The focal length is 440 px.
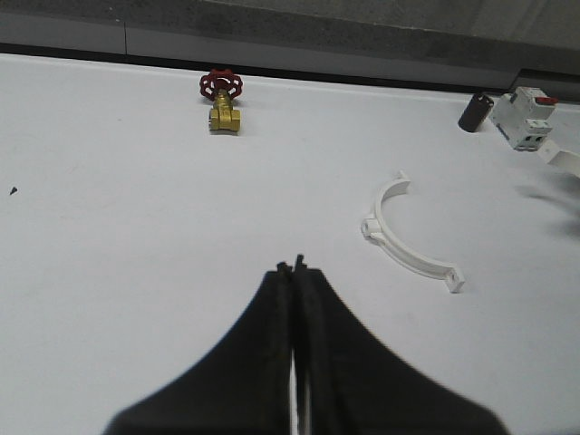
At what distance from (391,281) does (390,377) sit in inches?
14.24

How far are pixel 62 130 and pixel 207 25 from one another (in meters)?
0.218

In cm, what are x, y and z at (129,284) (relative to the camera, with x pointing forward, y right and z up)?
(36.4, -13.2, -7.1)

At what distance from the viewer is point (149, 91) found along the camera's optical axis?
55.0 centimetres

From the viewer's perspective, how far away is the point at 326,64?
0.637 metres

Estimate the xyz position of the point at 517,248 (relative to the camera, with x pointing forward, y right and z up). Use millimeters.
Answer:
(485, 245, -56)

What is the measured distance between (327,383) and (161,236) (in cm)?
35.3

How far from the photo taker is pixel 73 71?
21.56 inches

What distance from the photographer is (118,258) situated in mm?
378

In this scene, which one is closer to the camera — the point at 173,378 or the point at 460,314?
the point at 173,378

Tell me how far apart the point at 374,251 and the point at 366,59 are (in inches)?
12.64

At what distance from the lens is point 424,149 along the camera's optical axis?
58.3 centimetres

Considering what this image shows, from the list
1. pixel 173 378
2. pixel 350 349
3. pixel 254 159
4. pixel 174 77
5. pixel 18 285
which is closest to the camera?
pixel 350 349

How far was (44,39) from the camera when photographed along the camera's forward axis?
547 mm

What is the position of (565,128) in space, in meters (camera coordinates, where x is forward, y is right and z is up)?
(0.698, 0.427, 0.108)

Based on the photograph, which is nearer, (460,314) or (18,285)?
(18,285)

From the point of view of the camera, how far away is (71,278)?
0.357 m

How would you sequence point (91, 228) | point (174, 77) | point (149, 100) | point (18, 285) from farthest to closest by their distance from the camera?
point (174, 77)
point (149, 100)
point (91, 228)
point (18, 285)

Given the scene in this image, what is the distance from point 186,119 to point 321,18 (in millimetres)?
220

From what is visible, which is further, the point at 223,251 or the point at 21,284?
the point at 223,251

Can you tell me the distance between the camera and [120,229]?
1.308ft

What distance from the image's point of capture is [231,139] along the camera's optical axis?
0.520 m

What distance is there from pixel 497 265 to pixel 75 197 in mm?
421
